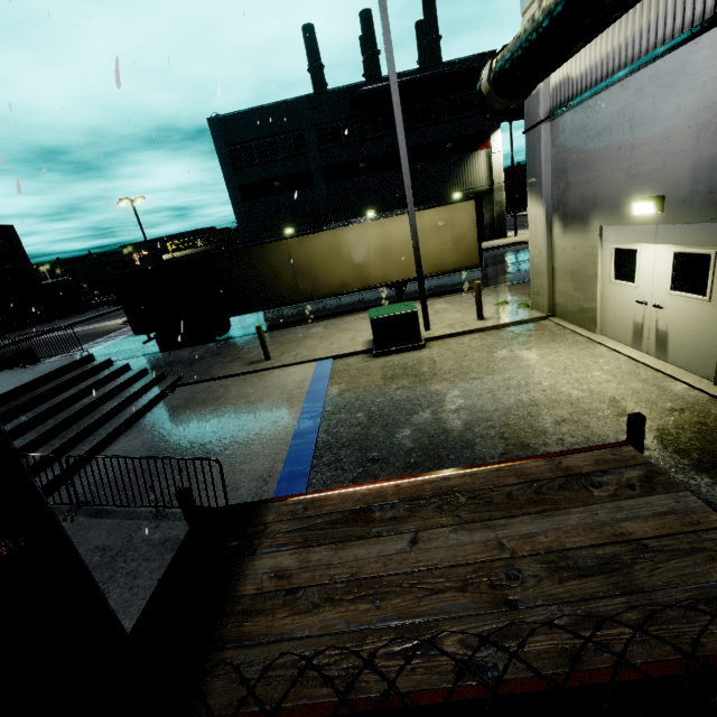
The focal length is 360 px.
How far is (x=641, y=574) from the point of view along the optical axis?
129 centimetres

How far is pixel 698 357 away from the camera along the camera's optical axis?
6.02 metres

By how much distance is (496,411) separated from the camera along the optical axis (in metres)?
6.39

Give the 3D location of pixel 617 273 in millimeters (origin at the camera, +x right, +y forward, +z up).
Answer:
(5511, 7617, 1797)

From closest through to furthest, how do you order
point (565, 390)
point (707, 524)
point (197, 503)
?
point (707, 524), point (197, 503), point (565, 390)

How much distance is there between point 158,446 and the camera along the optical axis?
7641mm

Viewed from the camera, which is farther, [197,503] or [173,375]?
[173,375]

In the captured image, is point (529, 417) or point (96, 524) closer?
point (96, 524)

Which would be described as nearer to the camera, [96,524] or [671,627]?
[671,627]

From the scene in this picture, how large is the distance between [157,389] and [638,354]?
1214 centimetres

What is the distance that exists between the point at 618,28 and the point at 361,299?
1475 cm

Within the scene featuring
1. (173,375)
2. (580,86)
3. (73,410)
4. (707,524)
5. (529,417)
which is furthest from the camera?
(173,375)

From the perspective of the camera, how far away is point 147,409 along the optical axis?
9680mm

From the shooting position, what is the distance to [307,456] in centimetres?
616

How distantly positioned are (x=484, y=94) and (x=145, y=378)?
1211 cm

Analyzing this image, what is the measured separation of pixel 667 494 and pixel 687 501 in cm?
7

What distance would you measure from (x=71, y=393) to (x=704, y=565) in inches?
463

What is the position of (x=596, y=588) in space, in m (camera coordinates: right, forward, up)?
(0.85, 1.28, -0.82)

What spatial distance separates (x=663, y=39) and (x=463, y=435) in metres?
6.85

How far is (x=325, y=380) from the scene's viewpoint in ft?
30.6

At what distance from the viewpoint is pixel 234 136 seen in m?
31.7

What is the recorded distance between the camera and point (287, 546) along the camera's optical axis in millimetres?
1733

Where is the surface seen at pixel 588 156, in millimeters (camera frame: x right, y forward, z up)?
(4937, 7688, 4336)
